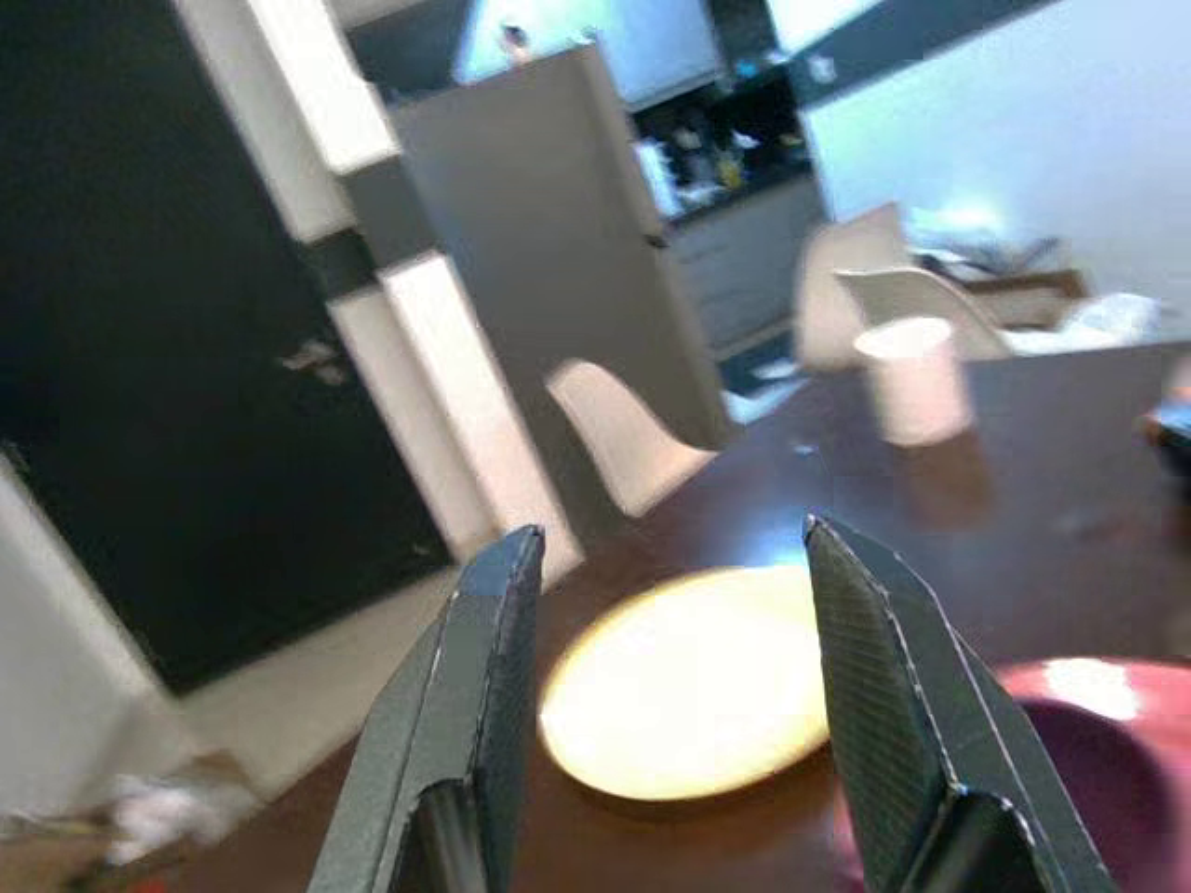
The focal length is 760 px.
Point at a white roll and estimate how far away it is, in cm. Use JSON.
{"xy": [916, 373], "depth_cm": 66.2}
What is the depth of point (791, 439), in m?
0.805
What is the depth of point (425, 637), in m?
0.084
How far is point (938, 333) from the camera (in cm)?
66.6
